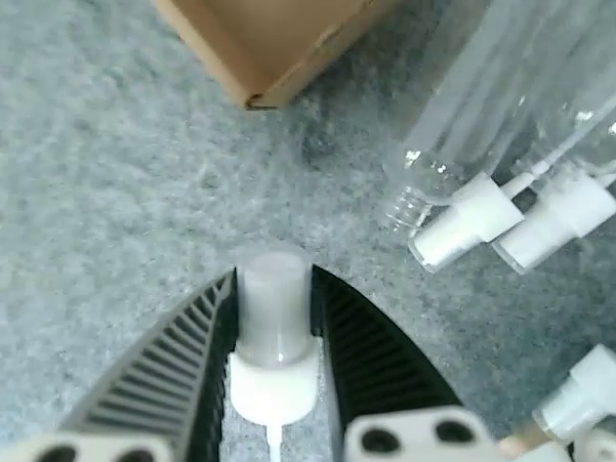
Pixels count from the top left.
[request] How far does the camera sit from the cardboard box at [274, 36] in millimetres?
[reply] 175 millimeters
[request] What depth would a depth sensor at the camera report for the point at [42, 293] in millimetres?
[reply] 214 millimeters
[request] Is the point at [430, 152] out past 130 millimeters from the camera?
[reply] yep
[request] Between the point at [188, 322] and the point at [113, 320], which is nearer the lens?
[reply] the point at [188, 322]
